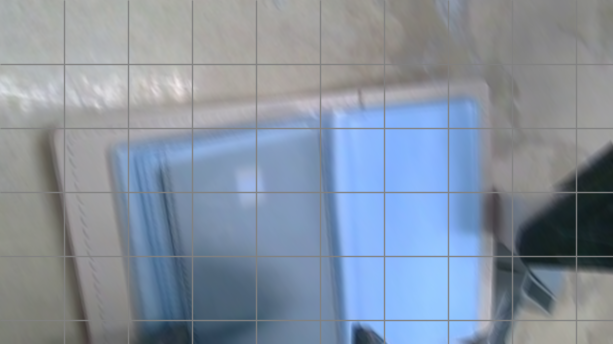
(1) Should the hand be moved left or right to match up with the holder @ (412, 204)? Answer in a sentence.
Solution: Pretty sure it's right.
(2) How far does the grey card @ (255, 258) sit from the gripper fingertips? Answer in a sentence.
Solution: The fingertips are 1.0 inches from the grey card @ (255, 258).
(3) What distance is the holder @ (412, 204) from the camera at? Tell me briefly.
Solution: 7.6 inches from the camera.
